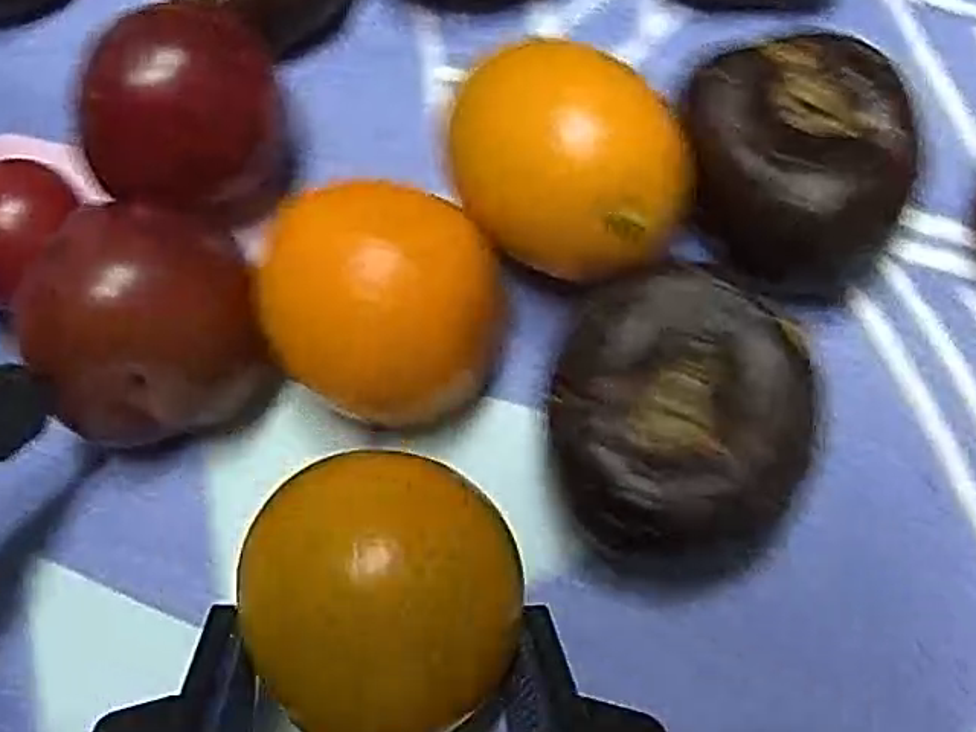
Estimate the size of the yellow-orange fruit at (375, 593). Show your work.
Physical size ~ 3.6 cm
Edges: (283, 483), (476, 713)
Size in the image = sqrt((476 - 283)**2 + (713 - 483)**2) = 300 px
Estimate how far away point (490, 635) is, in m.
0.107
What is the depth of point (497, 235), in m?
0.130
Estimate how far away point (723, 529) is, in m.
0.114
